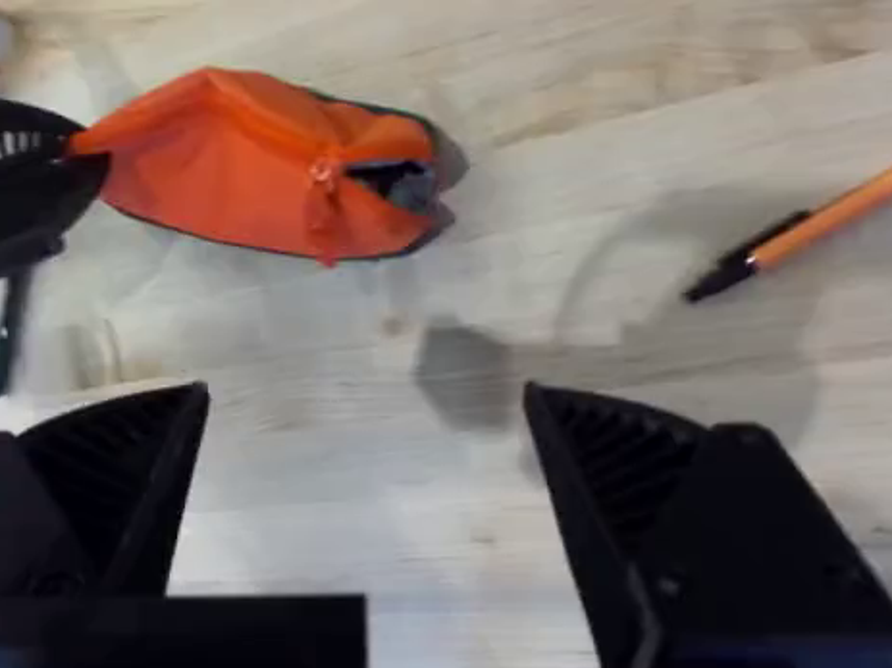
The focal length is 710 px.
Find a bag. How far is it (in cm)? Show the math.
Position in the image: (251, 164)
Edge pixels: (246, 247), (283, 81)
Apparent span = sqrt((283 - 246)^2 + (247 - 81)^2) = 170 px
Actual span: about 8.9 cm
Distance = focal length * actual span / apparent span = 710 * 8.9 / 170 = 37.2 cm
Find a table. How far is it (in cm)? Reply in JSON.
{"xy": [367, 443], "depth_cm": 41.5}
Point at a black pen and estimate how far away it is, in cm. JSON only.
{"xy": [4, 337], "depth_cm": 50.8}
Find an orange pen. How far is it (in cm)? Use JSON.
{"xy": [829, 212], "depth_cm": 31.9}
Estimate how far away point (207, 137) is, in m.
0.354
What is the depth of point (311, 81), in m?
0.419
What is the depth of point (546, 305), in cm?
37.4
